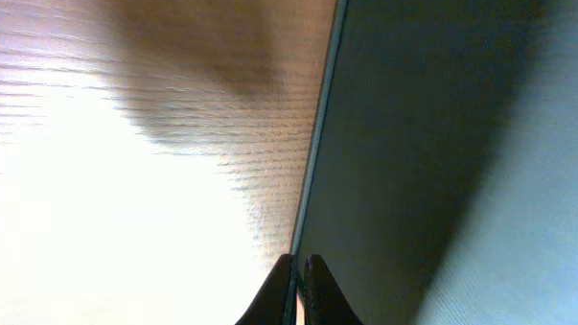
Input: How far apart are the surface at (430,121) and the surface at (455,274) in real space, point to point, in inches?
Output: 1.7in
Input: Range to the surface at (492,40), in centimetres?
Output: 7.0cm
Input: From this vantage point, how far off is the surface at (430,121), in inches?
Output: 3.4in
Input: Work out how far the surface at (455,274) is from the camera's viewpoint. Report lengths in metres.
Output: 0.083m
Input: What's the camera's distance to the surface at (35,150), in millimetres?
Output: 101mm
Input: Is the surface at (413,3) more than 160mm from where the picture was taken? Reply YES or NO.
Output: NO
